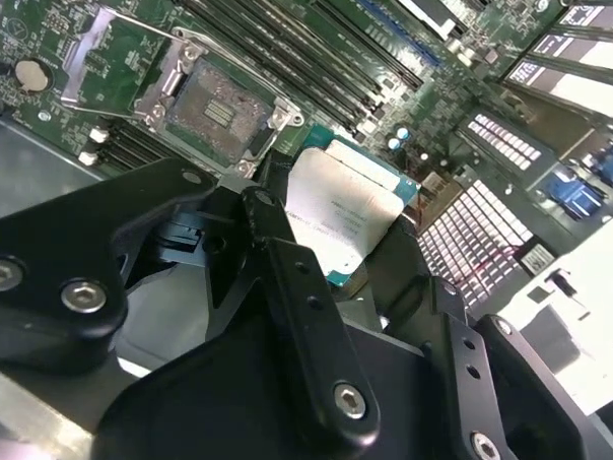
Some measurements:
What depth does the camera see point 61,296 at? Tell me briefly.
The depth of point 61,296 is 6.1 centimeters.
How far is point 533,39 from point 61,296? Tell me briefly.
The Euclidean distance from point 533,39 to point 61,296 measures 30.8 centimeters.
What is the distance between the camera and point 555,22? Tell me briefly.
The scene depth at point 555,22 is 25.7 centimeters.
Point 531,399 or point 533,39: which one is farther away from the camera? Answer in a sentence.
Given point 531,399 and point 533,39, the farther one from the lens is point 533,39.
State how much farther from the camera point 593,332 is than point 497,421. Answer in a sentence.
The distance from the camera to point 593,332 exceeds that to point 497,421 by 34.0 centimeters.
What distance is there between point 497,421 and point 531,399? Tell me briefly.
The 3D distance between point 497,421 and point 531,399 comes to 2.8 centimeters.
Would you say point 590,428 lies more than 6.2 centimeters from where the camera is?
Yes
